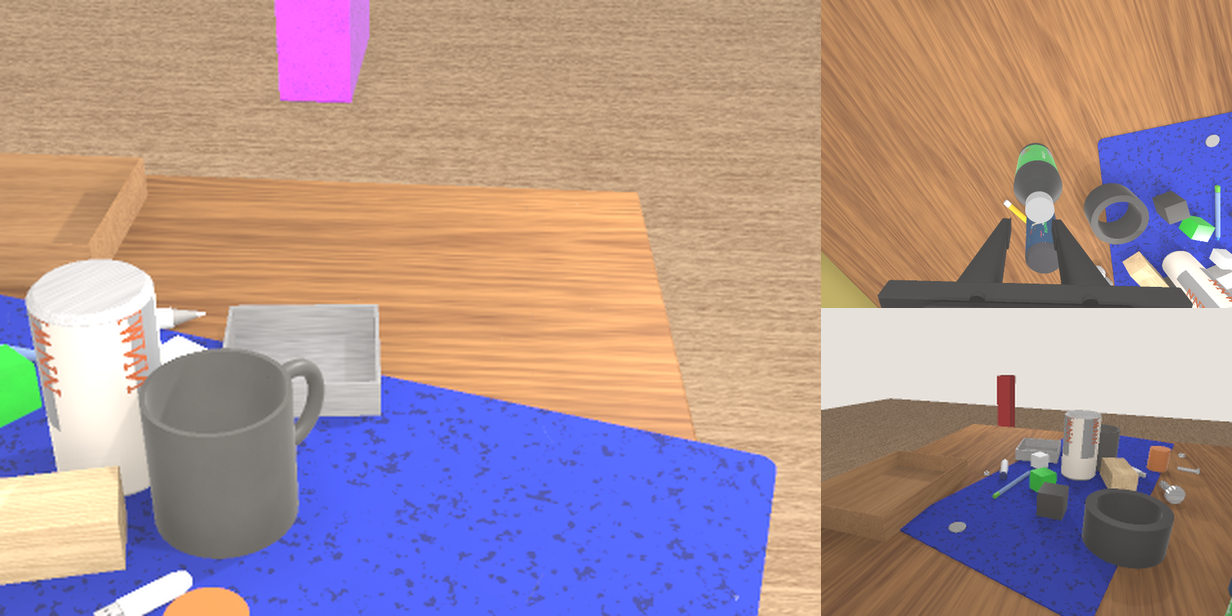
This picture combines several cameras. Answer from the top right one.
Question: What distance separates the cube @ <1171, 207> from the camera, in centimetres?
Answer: 34.2 centimetres

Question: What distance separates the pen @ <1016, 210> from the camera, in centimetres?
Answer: 38.3 centimetres

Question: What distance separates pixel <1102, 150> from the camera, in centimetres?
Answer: 35.3 centimetres

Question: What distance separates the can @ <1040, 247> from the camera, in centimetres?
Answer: 25.6 centimetres

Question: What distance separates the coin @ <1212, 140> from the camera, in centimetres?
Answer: 34.2 centimetres

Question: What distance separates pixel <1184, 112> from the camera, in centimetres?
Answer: 33.3 centimetres

